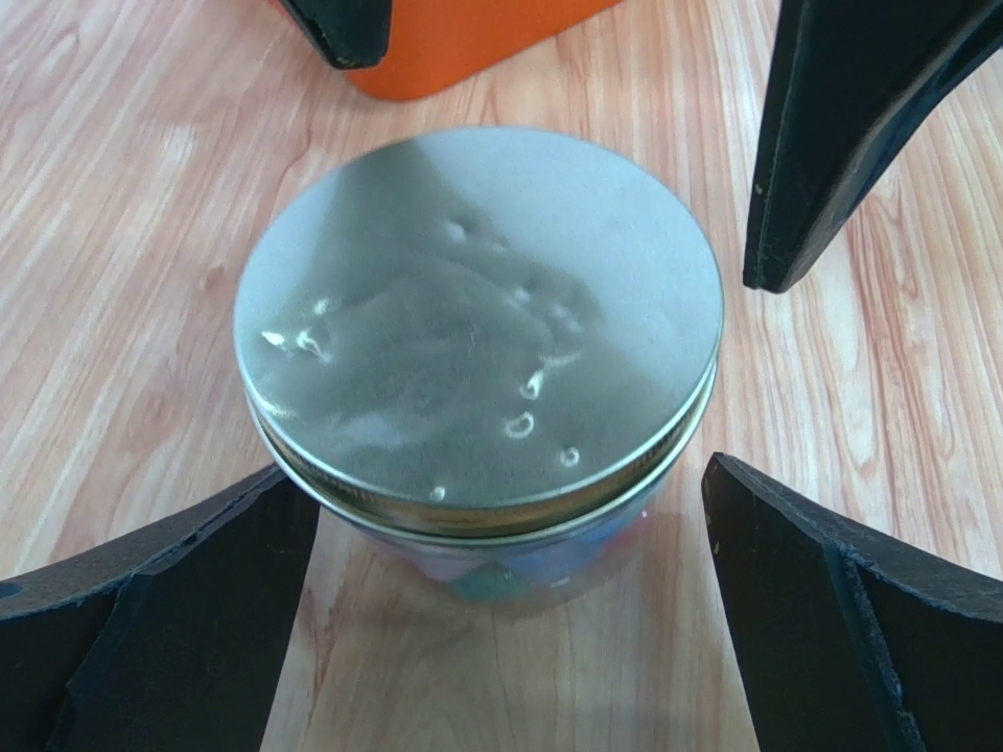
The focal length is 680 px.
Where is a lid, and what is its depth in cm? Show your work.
Position in the image: (481, 311)
Endpoints: (251, 400), (714, 257)
Apparent size = √((714 − 251)² + (400 − 257)²) = 485 px
True size ≈ 7.6 cm
Depth = focal length × true size / apparent size = 680 × 7.6 / 485 = 10.7 cm
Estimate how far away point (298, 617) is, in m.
0.156
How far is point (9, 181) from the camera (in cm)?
23.0
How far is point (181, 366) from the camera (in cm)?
19.1
